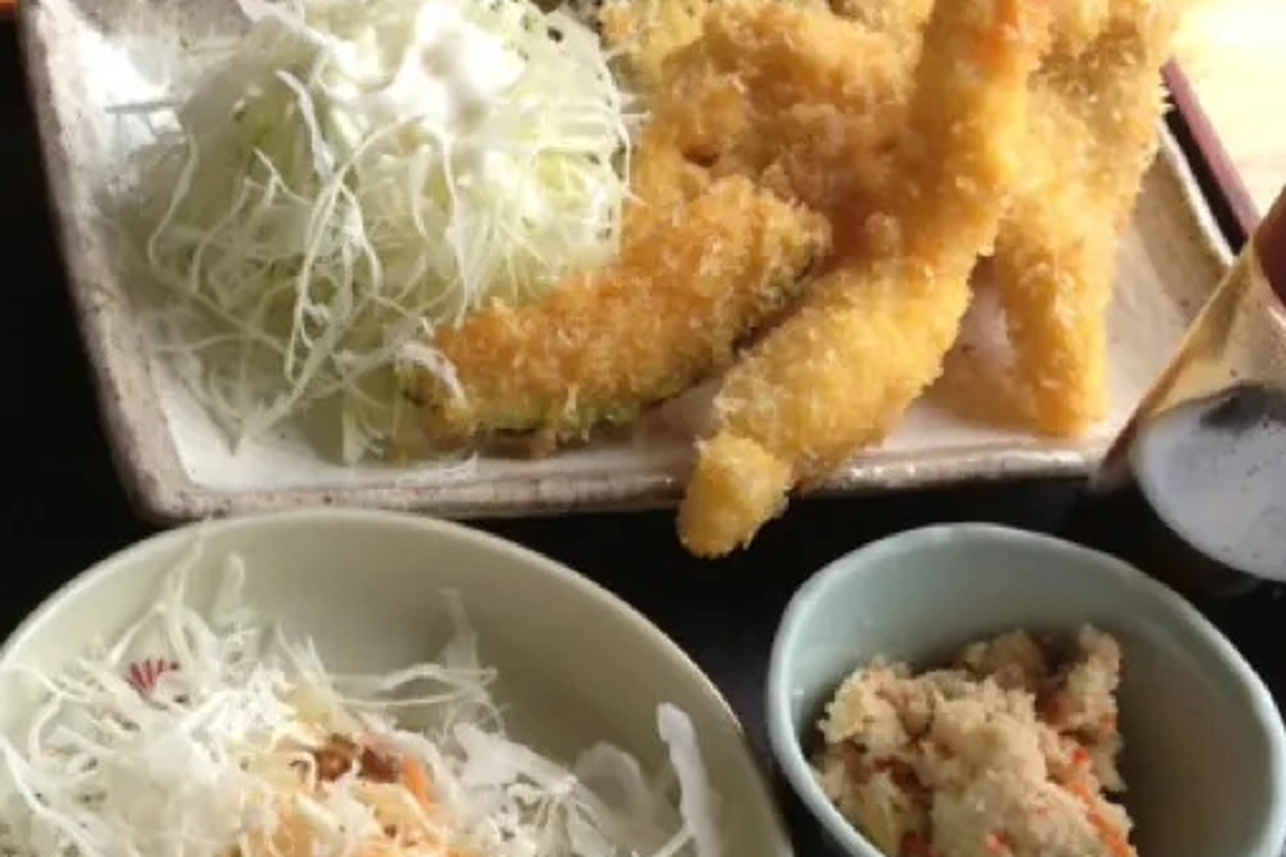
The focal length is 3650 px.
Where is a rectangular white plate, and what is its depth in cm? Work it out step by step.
Position in the image: (188, 460)
Opposite edges: (57, 226), (1122, 419)
Size in pixels = sqrt((1122 - 57)^2 + (419 - 226)^2) = 1082 px
Actual size ≈ 18.7 cm
Depth = focal length * actual size / size in pixels = 3650 * 18.7 / 1082 = 63.1 cm
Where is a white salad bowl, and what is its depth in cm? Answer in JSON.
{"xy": [546, 706], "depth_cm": 58.4}
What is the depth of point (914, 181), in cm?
62.2
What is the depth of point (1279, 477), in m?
0.598
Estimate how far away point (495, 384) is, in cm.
61.1
